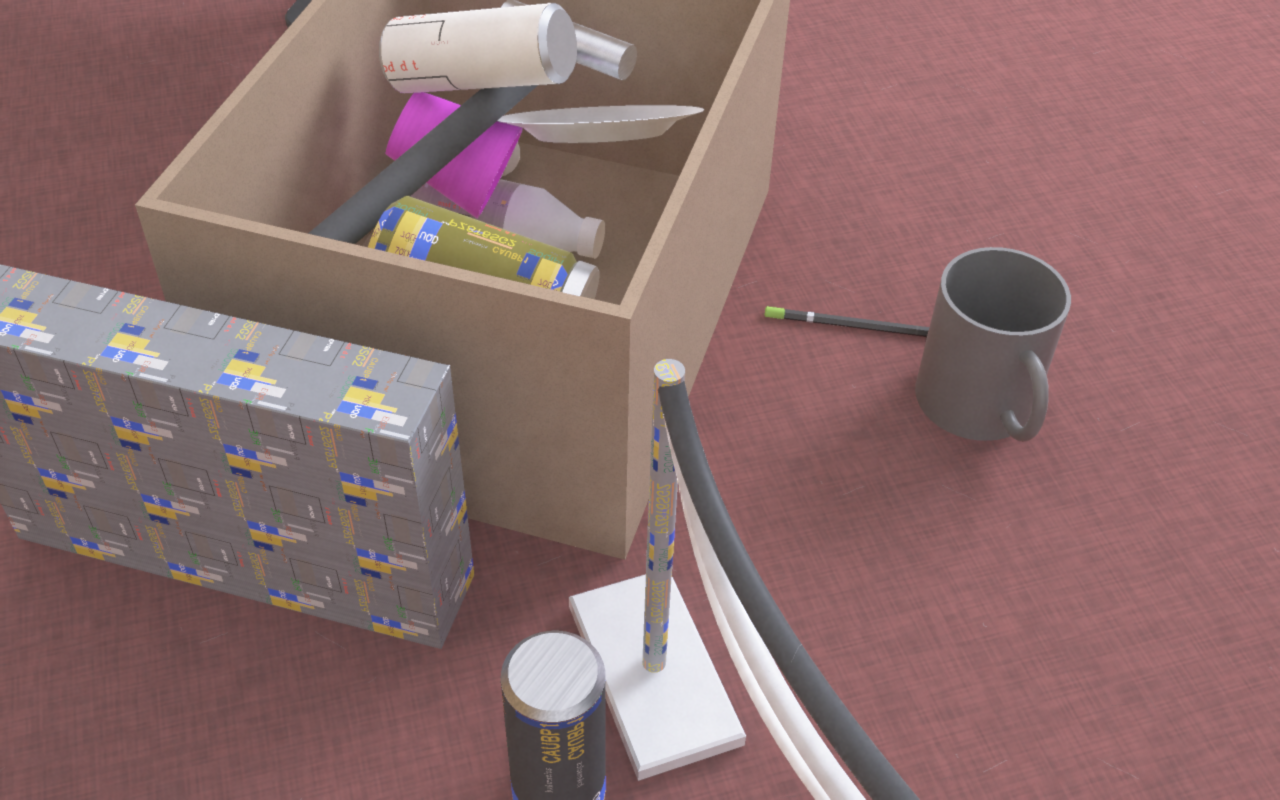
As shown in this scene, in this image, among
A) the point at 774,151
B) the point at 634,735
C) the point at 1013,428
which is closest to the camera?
the point at 634,735

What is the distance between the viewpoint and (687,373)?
980 mm

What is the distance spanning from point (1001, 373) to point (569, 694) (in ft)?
1.331

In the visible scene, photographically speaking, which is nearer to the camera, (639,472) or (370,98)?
(639,472)

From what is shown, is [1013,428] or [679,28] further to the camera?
[679,28]

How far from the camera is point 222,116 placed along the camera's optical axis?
86.1 cm

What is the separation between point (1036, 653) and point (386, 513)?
0.412 m

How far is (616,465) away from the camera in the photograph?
842 mm

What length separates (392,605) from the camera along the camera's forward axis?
0.839 metres

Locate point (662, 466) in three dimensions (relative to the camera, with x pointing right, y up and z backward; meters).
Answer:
(0.011, -0.033, -0.693)

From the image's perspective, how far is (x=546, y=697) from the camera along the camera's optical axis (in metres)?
0.689

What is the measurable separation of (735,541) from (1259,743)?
41.0 cm

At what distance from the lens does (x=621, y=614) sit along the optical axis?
864 mm

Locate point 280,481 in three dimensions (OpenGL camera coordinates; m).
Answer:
(-0.201, -0.045, -0.775)

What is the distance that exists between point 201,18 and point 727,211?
63.4cm

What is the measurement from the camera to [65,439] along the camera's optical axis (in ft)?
2.646

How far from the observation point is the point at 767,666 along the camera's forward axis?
61.9cm
